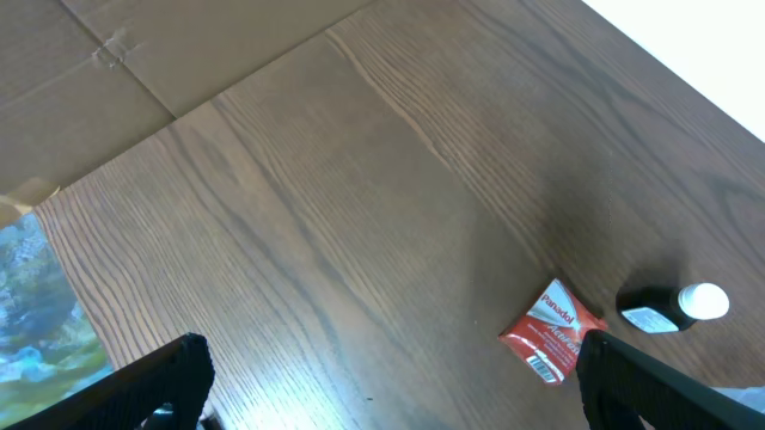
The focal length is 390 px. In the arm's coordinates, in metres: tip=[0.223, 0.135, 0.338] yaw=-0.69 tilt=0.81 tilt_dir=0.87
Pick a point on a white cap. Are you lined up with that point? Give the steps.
White cap: at (702, 298)
Where the gripper would land, going straight down: (379, 357)
Error right in the picture ≈ 0.280 m
Error up in the picture ≈ 0.049 m
Picture right, in the arm's axes = (cos(yaw), sin(yaw)) = (cos(-0.69), sin(-0.69)) = (0.771, -0.637)
Picture up, in the arm's axes = (-sin(yaw), cos(yaw)) = (0.637, 0.771)
Move = error right × picture right + error up × picture up = 0.280 × (0.771, -0.637) + 0.049 × (0.637, 0.771) = (0.247, -0.141) m
New position = tip + move = (0.223, 0.135) + (0.247, -0.141) = (0.470, -0.006) m
Length of the move = √(0.247² + (-0.141)²) = 0.284 m
Lined up (within 0.02 m)? 0.284 ≥ 0.02, so no
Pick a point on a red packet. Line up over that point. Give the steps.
Red packet: at (545, 336)
Where the gripper would land, going straight down: (379, 357)
Error right in the picture ≈ 0.170 m
Error up in the picture ≈ 0.021 m
Picture right, in the arm's axes = (cos(yaw), sin(yaw)) = (cos(-0.69), sin(-0.69)) = (0.771, -0.637)
Picture up, in the arm's axes = (-sin(yaw), cos(yaw)) = (0.637, 0.771)
Move = error right × picture right + error up × picture up = 0.170 × (0.771, -0.637) + 0.021 × (0.637, 0.771) = (0.144, -0.092) m
New position = tip + move = (0.223, 0.135) + (0.144, -0.092) = (0.367, 0.043) m
Length of the move = √(0.144² + (-0.092)²) = 0.171 m
Lined up already (within 0.02 m)? 0.171 ≥ 0.02, so no
